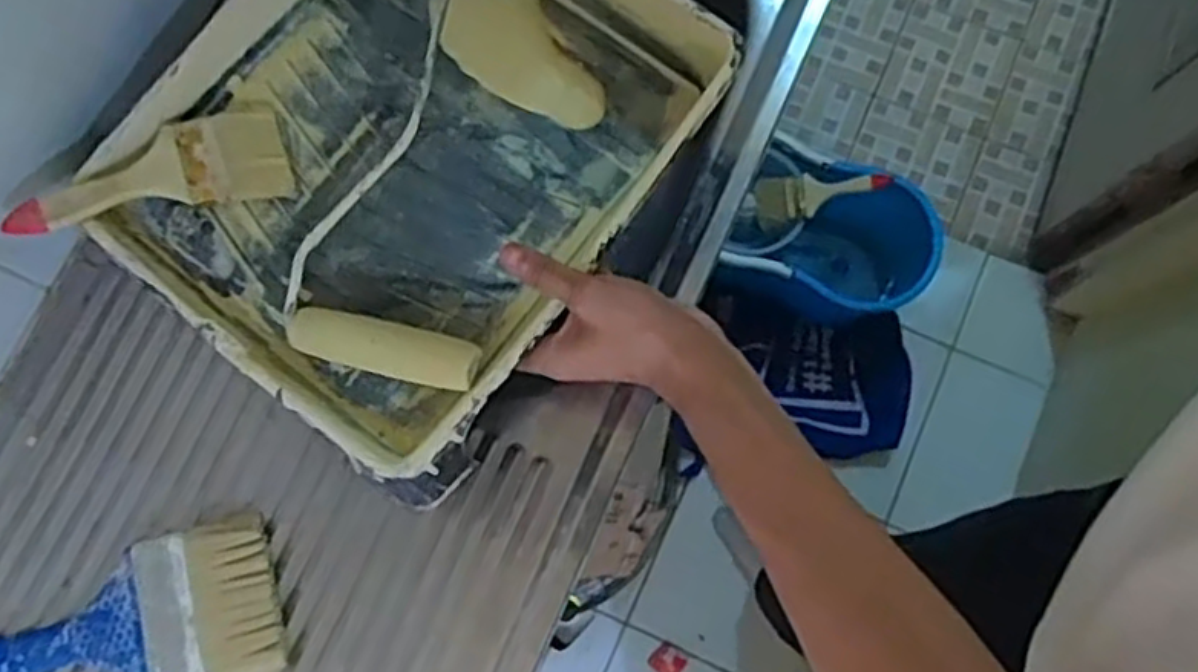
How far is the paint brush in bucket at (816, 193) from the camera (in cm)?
131.2
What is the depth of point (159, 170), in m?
0.577
